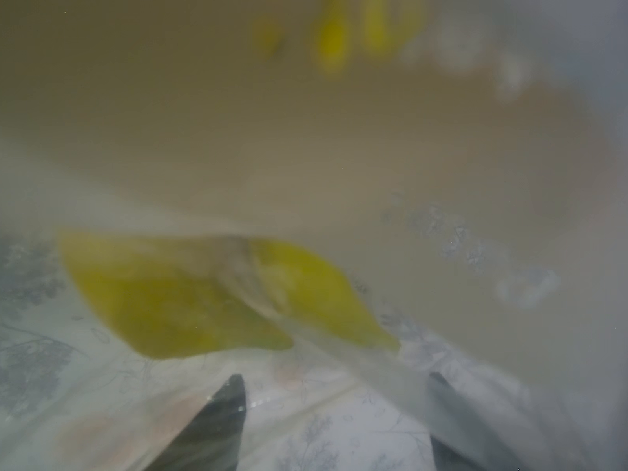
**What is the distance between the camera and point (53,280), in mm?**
119 mm or so.

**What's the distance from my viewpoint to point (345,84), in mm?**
120 mm from the camera.

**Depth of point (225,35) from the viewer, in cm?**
Point (225,35) sits about 11.3 cm away.

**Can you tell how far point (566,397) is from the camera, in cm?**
Point (566,397) sits about 15.6 cm away.

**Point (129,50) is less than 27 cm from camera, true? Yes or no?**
Yes.

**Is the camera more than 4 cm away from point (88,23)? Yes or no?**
Yes.

